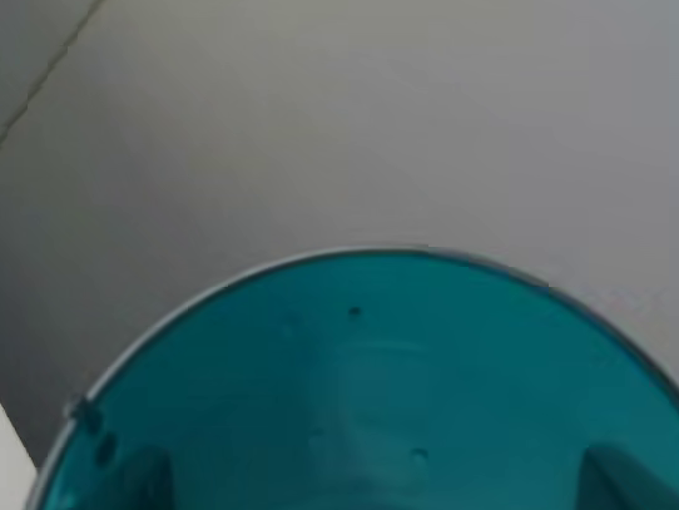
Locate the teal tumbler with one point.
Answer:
[373,431]

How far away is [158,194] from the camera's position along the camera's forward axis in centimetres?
38.6

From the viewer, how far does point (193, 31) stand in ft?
1.178

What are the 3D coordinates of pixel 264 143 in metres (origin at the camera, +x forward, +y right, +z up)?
(0.352, -0.034, 0.051)

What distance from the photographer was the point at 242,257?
1.217 ft

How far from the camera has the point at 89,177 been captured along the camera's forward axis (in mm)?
404

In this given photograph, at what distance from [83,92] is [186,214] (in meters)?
0.085

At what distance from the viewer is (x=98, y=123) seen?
1.296 ft

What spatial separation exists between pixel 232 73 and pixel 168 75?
0.120ft

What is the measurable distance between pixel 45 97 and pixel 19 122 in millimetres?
26

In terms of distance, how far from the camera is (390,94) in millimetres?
322

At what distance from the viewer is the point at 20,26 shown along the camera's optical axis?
402 mm

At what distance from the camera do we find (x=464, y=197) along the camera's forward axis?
31.2cm

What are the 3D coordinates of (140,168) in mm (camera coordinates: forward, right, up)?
(387, -100, 43)

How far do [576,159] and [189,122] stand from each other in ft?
0.594
